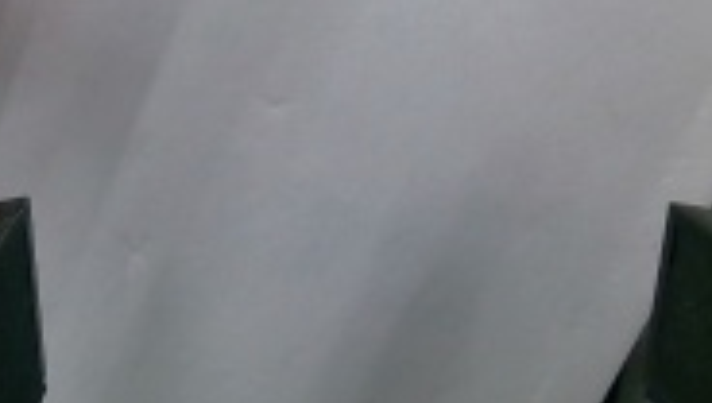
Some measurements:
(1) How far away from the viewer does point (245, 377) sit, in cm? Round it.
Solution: ~14 cm
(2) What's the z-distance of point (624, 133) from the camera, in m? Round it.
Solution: ~0.14 m
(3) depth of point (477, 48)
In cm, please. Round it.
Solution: ~14 cm
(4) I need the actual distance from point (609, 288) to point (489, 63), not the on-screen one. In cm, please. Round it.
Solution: ~4 cm
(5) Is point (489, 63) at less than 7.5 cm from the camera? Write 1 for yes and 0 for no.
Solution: 0
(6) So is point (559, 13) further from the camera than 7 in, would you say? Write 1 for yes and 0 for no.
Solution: 0
